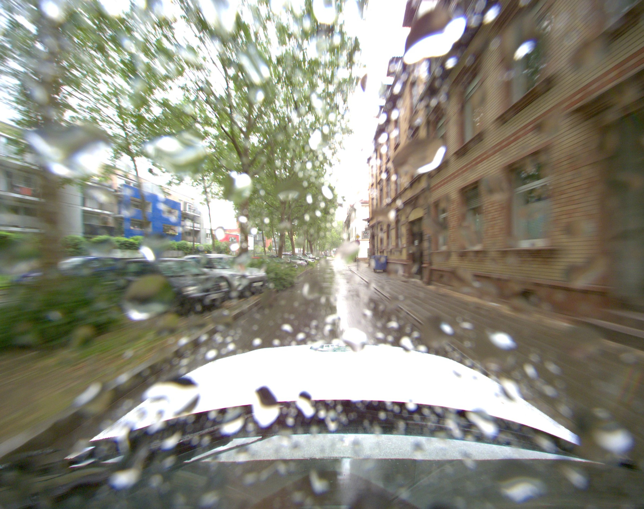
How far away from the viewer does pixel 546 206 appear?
491cm

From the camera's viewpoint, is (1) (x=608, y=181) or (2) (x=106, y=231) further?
(2) (x=106, y=231)

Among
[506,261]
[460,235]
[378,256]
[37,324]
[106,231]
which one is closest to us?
[37,324]

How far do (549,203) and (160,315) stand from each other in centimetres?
922

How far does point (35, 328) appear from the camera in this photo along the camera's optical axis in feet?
12.4

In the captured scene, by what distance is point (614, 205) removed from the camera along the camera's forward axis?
4.02 meters

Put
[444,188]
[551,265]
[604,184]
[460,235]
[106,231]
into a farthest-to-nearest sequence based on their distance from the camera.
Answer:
[106,231] > [444,188] > [460,235] > [551,265] > [604,184]

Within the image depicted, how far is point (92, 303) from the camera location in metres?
4.25

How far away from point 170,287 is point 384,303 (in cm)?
603

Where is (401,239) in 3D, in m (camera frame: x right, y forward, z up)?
(4.67, 15.10, 0.85)

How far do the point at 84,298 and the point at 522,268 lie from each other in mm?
8817

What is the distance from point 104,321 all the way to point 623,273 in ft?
30.3

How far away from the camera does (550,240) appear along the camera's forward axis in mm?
4847

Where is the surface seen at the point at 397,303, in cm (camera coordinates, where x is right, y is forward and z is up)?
(207, 704, -146)

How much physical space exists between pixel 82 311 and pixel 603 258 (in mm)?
8699

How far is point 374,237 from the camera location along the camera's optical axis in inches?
1001

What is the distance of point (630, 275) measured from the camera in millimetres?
3987

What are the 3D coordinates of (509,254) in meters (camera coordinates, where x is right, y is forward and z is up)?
(4.53, 5.96, -0.05)

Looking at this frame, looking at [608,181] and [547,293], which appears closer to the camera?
[608,181]

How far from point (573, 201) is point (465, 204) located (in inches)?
152

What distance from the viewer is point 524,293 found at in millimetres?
5684

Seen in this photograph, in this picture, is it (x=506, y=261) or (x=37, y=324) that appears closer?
(x=37, y=324)

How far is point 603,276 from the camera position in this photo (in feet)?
13.1
